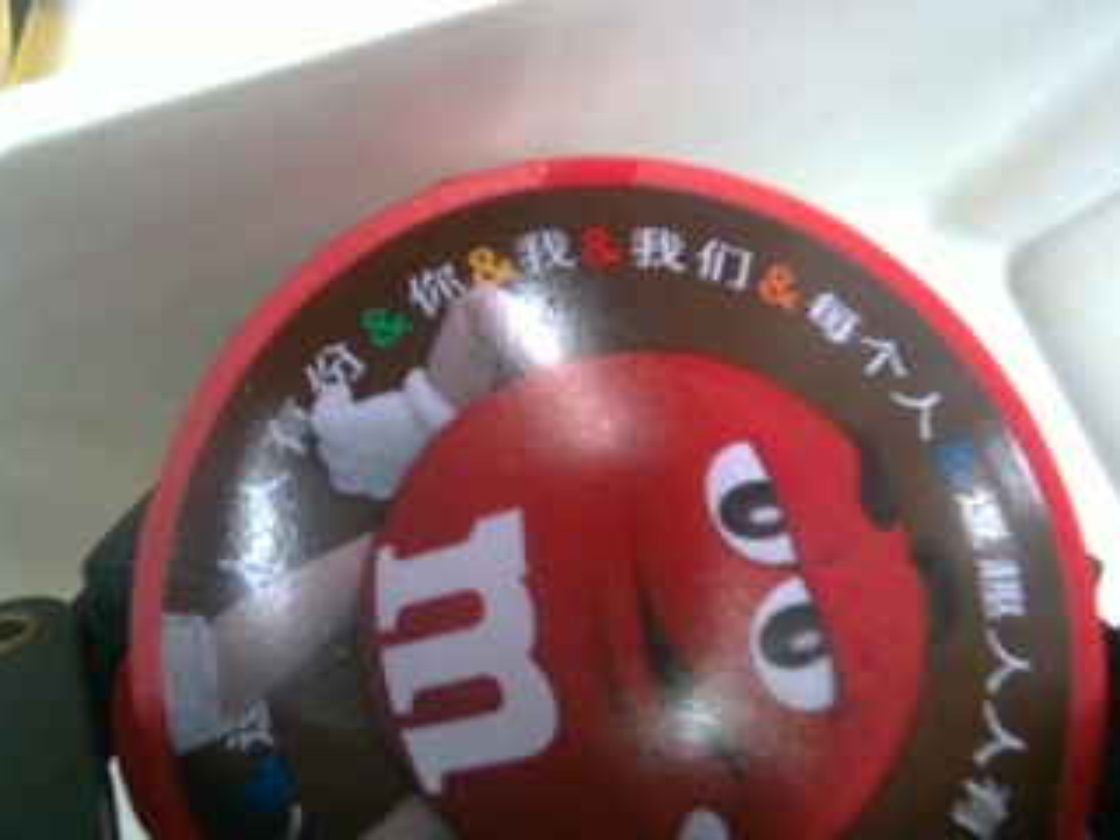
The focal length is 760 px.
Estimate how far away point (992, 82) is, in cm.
9.4
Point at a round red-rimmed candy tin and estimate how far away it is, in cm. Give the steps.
Position in the image: (614, 568)
Endpoints: (152, 498), (1065, 498)
Span in the image = 1065 - 152 = 913 px
Physical span ≈ 5.5 cm
Distance = focal length · physical span / span in the image = 760 · 5.5 / 913 = 4.6 cm
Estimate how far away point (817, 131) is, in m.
0.089
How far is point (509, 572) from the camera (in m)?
0.044
